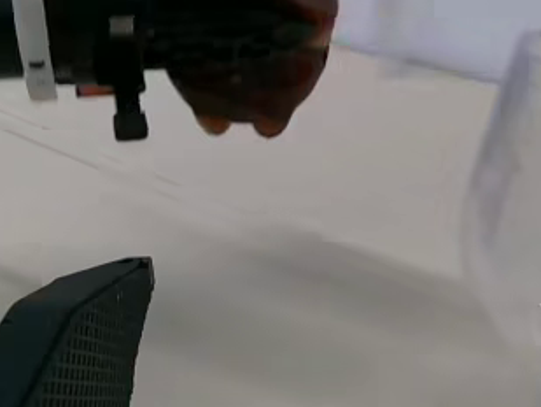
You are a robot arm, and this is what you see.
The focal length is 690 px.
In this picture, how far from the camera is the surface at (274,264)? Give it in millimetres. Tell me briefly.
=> The distance from the camera to the surface at (274,264) is 405 mm.
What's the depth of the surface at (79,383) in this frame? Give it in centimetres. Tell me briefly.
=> The camera is separated from the surface at (79,383) by 7.5 cm.
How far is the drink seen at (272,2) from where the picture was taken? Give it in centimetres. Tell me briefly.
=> The camera is separated from the drink seen at (272,2) by 24.9 cm.
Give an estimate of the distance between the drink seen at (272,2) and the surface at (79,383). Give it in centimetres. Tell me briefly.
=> From the drink seen at (272,2) to the surface at (79,383) it is 19.7 cm.
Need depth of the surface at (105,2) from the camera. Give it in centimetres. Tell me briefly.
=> Measured from the camera, the surface at (105,2) is 24.2 cm away.
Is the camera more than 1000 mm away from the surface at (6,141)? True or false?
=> False.
